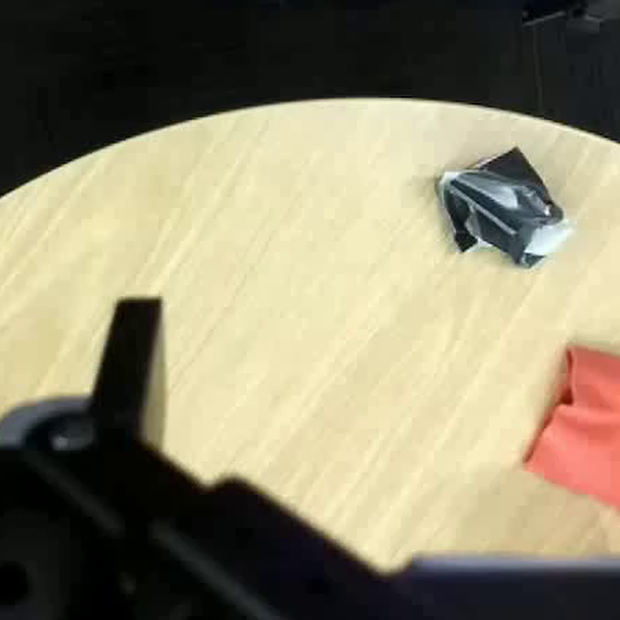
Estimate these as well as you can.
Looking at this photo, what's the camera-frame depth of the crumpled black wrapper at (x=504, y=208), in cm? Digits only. 61.0
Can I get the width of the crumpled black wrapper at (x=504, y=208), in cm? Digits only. 6.3
